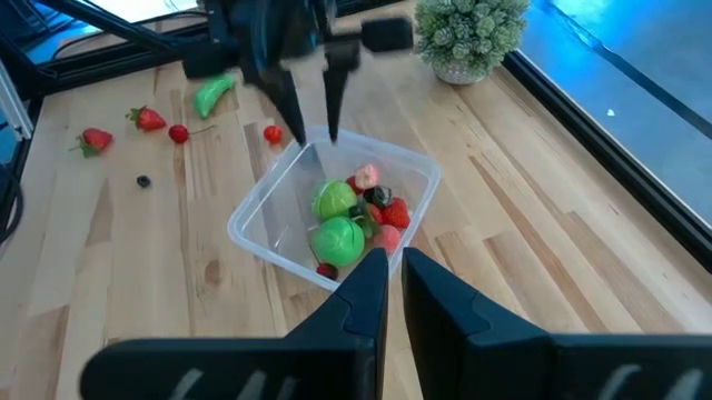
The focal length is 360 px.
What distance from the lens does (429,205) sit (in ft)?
1.429

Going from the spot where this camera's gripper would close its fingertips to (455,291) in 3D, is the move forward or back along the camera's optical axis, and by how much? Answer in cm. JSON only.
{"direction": "back", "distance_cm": 3.3}

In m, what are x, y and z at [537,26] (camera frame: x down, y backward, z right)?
(-1.128, -2.295, 1.148)

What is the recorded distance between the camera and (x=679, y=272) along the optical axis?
1.203 feet

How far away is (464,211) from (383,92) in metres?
0.248

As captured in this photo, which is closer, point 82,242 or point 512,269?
point 512,269

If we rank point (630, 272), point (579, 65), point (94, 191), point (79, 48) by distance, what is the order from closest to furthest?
point (630, 272) → point (94, 191) → point (79, 48) → point (579, 65)

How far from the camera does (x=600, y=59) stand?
2.175 m

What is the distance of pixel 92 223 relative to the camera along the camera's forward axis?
0.455 m

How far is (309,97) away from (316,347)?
577 millimetres

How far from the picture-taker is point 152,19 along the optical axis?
773 millimetres

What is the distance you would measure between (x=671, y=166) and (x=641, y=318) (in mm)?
1786

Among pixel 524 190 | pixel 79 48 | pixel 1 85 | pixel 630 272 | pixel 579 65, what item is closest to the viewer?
pixel 630 272

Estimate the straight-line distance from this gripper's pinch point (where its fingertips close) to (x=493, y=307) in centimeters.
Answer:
4.3

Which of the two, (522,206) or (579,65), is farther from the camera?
(579,65)

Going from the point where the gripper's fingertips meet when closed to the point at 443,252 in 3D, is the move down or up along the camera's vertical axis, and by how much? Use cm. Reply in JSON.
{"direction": "down", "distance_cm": 3.7}

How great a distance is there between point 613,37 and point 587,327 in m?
2.663

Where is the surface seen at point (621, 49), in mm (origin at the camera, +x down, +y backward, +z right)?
(-944, -2210, 1622)

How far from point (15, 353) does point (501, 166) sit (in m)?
0.578

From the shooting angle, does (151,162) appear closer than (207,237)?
No

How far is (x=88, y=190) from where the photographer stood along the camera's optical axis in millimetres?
492

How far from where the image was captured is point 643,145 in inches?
68.73

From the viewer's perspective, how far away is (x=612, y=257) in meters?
0.381

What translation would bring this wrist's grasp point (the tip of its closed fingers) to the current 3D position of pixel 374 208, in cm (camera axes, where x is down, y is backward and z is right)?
(-1.1, -29.8, 0.7)

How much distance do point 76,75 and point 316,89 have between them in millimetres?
439

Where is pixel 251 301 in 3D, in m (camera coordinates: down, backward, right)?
(0.105, -0.380, -0.112)

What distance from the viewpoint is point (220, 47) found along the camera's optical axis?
0.973ft
